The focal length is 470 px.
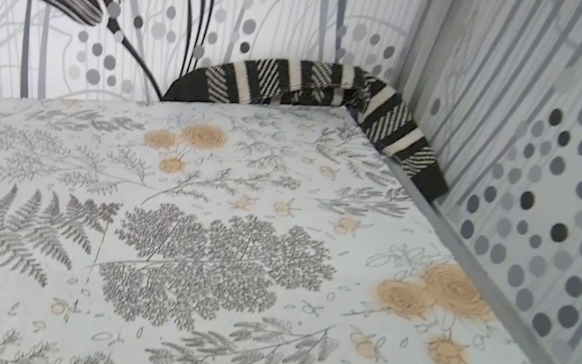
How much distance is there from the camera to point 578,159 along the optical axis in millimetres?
394

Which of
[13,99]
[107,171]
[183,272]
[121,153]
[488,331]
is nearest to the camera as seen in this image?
[183,272]

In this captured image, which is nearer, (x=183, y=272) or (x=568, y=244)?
(x=183, y=272)

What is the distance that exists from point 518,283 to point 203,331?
0.27m

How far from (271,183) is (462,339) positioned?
6.36 inches

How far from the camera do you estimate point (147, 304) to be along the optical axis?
0.863 ft

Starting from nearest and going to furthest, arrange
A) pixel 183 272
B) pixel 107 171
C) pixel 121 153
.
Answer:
pixel 183 272, pixel 107 171, pixel 121 153

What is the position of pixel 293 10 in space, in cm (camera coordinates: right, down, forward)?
(-0.5, -15.2, 49.4)

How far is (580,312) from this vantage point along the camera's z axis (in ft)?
1.23

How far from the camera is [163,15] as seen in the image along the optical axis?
0.45m

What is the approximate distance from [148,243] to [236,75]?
9.11 inches

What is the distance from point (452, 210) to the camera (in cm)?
49.3

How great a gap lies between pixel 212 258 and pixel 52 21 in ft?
0.91

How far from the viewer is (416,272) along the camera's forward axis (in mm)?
348

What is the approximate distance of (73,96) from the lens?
1.478ft

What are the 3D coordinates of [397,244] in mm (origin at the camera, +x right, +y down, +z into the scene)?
(68, 42, 366)

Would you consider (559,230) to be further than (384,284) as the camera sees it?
Yes

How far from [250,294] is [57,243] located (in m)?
0.13

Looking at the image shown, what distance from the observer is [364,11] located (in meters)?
0.52

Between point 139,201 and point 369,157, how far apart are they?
0.698 feet

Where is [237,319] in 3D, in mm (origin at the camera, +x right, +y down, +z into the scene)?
(-32, 75, 274)

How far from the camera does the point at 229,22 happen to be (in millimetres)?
479

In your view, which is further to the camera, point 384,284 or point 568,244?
point 568,244
